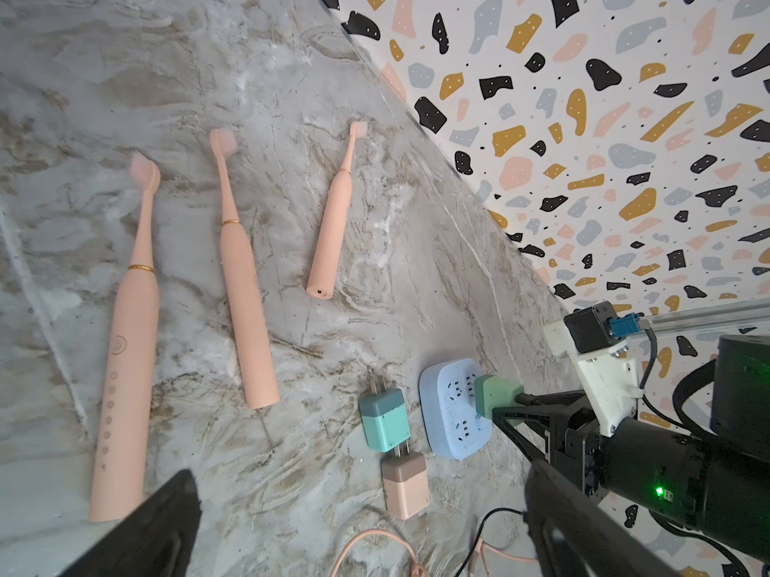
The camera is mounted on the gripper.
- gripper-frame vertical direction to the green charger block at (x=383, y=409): Down.
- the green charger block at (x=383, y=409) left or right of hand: Right.
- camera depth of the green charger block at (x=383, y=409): 30.1 cm.
